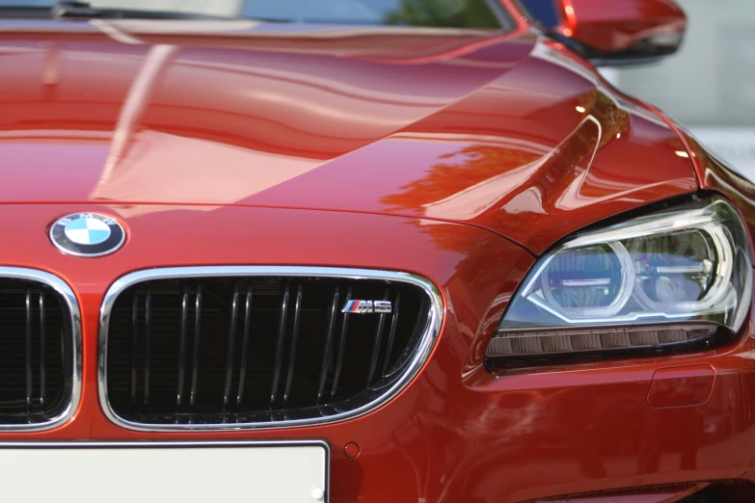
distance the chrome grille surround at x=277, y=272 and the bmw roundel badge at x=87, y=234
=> Roughly 0.21 m.
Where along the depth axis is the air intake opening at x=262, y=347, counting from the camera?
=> Roughly 1.76 m.
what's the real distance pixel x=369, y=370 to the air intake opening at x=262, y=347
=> Roughly 0.12 m.
